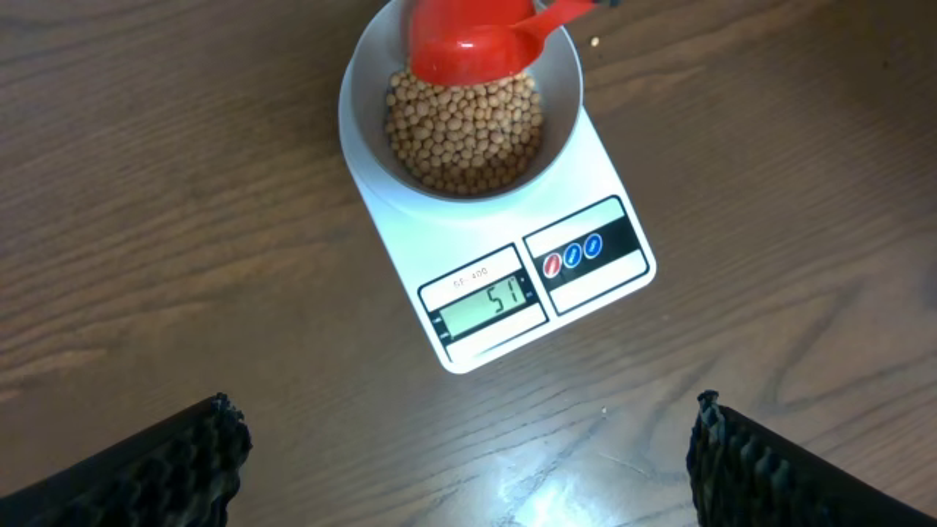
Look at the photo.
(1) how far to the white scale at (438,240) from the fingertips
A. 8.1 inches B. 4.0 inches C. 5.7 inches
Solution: A
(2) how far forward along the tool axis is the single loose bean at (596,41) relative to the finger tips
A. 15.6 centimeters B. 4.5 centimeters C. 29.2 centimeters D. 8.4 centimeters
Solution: C
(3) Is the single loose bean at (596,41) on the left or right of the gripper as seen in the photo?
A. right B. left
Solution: A
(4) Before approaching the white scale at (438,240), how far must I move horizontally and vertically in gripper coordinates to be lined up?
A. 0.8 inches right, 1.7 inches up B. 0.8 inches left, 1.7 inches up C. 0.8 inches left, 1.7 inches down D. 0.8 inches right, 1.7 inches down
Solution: C
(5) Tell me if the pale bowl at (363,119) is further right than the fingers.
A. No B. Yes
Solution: A
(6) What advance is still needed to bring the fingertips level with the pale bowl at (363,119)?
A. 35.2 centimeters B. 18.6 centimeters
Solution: B
